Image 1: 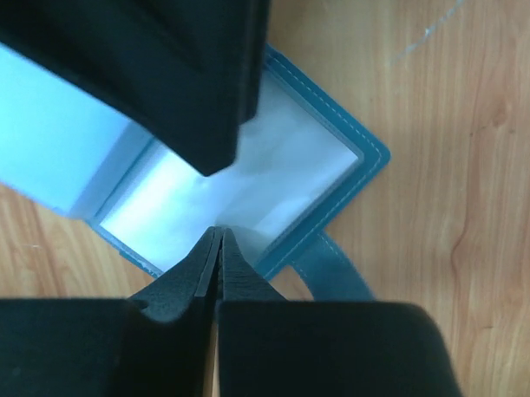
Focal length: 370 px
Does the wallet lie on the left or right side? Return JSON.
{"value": "left"}
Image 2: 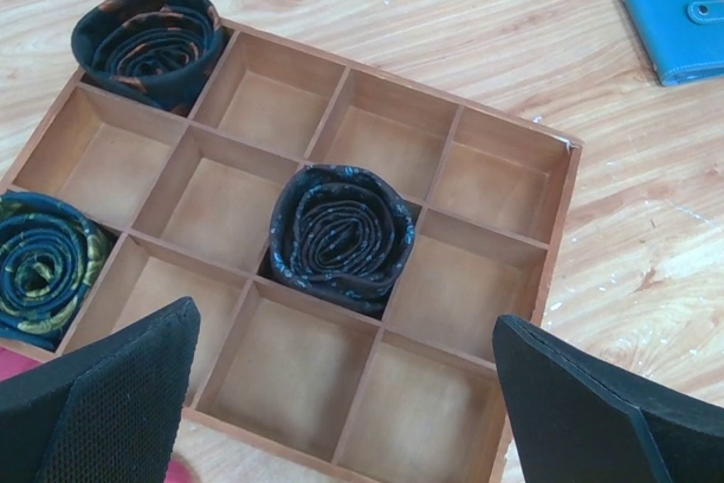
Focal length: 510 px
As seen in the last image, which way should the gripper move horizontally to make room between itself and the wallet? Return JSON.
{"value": "left"}
